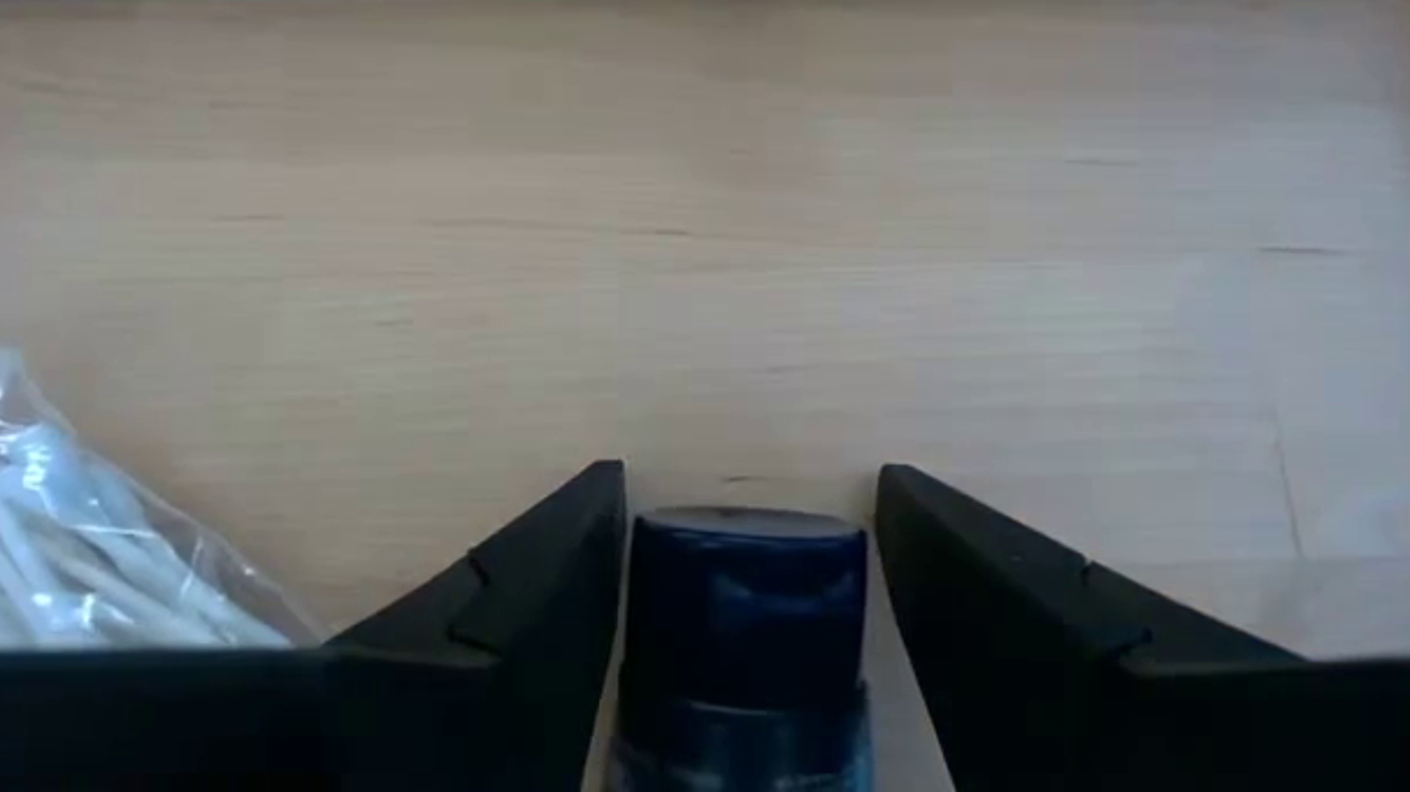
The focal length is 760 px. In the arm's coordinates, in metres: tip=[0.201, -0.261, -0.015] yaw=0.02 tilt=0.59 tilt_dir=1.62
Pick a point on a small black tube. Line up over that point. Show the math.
Small black tube: at (746, 630)
Spot straight below the gripper: (760, 499)
Error right in the image ≈ -0.004 m
Error up in the image ≈ -0.016 m
Image right, in the arm's axes = (cos(yaw), sin(yaw)) = (cos(0.02), sin(0.02)) = (1.000, 0.020)
Image up, in the arm's axes = (-sin(yaw), cos(yaw)) = (-0.020, 1.000)
Move = error right × image right + error up × image up = -0.004 × (1.000, 0.020) + (-0.016) × (-0.020, 1.000) = (-0.004, -0.016) m
Goal = tip + move = (0.201, -0.261) + (-0.004, -0.016) = (0.197, -0.277) m
Length of the move = √((-0.004)² + (-0.016)²) = 0.016 m
Already lined up (within 0.02 m)? 0.016 < 0.02, so yes
